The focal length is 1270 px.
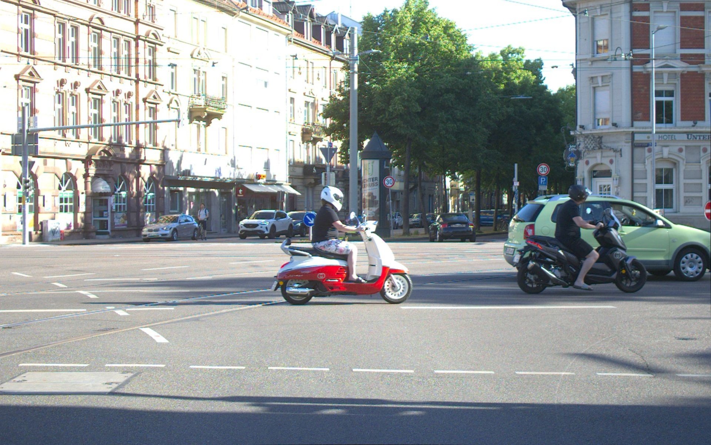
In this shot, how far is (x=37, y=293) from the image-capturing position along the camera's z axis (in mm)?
19264

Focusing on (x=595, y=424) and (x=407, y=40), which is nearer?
(x=595, y=424)

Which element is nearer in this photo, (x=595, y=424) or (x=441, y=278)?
(x=595, y=424)

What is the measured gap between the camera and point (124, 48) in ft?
233

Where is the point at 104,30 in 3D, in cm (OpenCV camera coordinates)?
(-1339, -1003, 6826)

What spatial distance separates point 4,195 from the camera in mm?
58636

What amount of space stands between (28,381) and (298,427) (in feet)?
9.12

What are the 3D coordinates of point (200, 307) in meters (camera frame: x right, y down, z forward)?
(-2.01, 1.17, 16.74)

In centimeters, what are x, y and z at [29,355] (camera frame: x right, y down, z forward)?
(-297, 125, 1162)

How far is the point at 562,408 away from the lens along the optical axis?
360 inches

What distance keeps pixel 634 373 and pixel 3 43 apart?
171ft

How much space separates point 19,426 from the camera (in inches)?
316

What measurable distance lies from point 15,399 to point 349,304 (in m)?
8.64

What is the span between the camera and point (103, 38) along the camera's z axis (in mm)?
68607

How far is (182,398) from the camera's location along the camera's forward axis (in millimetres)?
9219

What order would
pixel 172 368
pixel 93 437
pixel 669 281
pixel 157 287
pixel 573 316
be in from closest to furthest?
1. pixel 93 437
2. pixel 172 368
3. pixel 573 316
4. pixel 157 287
5. pixel 669 281

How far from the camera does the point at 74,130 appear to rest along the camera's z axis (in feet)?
216

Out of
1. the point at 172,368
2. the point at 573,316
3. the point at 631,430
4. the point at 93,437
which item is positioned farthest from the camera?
the point at 573,316

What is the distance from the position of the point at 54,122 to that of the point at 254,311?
161ft

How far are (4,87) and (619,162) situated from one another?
28.6 metres

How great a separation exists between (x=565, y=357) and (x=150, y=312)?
19.8 feet

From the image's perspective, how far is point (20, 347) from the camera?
12244mm

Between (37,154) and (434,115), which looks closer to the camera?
(37,154)
